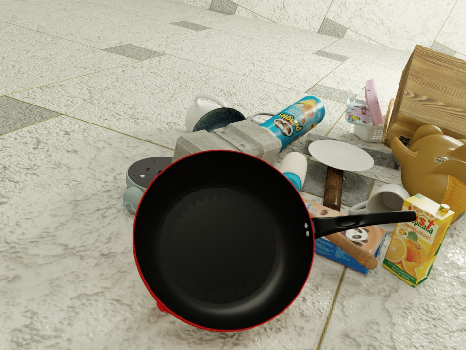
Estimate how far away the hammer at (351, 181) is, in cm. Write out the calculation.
Opposite edges: (308, 169), (399, 169)
Real size across the view ≈ 18.2 cm
Size in the image = 399 - 308 = 91 px
Focal length ≈ 450 px
Depth = focal length · real size / size in the image = 450 · 18.2 / 91 = 90.0 cm
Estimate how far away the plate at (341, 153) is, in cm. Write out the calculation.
Opposite edges: (308, 146), (373, 165)
Real size across the view ≈ 13.6 cm
Size in the image = √((373 - 308)² + (165 - 146)²) = 68 px
Depth = focal length · real size / size in the image = 450 · 13.6 / 68 = 90.0 cm
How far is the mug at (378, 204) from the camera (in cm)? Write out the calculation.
Opposite edges: (349, 208), (394, 229)
Real size across the view ≈ 8.6 cm
Size in the image = √((394 - 349)² + (229 - 208)²) = 50 px
Depth = focal length · real size / size in the image = 450 · 8.6 / 50 = 77.4 cm
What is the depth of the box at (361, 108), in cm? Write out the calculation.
Opposite edges: (369, 79), (369, 125)
Real size across the view ≈ 11.8 cm
Size in the image = 125 - 79 = 46 px
Depth = focal length · real size / size in the image = 450 · 11.8 / 46 = 115.4 cm
